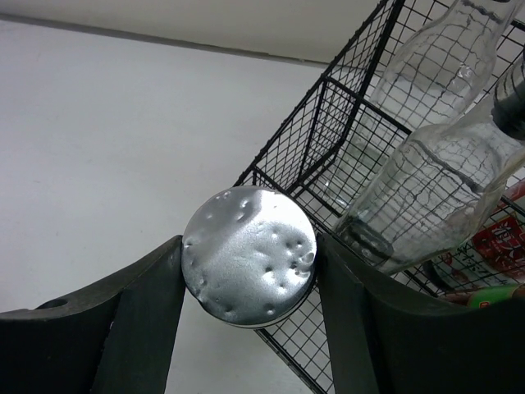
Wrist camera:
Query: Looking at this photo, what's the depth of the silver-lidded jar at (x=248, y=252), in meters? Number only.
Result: 0.126
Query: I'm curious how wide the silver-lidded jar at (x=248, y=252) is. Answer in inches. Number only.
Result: 2.1
